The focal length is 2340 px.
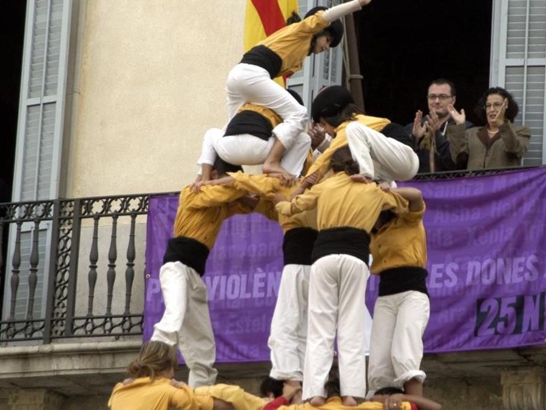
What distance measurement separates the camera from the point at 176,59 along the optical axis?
16819 millimetres

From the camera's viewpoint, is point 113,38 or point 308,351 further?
point 113,38

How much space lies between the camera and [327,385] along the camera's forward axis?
12.7m

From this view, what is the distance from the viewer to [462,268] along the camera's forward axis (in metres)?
15.2

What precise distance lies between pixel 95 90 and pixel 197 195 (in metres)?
3.36

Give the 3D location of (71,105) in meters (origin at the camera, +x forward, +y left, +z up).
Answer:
(17.05, 1.46, 0.72)

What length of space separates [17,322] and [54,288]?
1.15ft

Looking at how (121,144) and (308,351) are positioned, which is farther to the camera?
(121,144)

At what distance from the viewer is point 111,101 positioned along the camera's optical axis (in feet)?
55.6

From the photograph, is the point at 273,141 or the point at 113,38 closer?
the point at 273,141

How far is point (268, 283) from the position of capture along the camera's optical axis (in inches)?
616

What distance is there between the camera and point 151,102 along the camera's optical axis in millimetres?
16821

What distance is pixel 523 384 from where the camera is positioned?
15.0 meters

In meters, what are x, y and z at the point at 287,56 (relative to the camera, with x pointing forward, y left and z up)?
(14.13, -0.09, 0.89)

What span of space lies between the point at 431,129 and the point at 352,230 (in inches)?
113

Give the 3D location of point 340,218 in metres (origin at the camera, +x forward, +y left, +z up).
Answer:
(12.82, -0.37, -0.07)

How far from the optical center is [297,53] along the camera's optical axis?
14.2 m

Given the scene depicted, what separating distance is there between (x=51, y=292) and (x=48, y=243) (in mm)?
422

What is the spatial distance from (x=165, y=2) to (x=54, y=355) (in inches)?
110

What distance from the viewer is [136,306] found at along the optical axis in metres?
16.1

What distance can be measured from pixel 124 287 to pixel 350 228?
12.7 feet
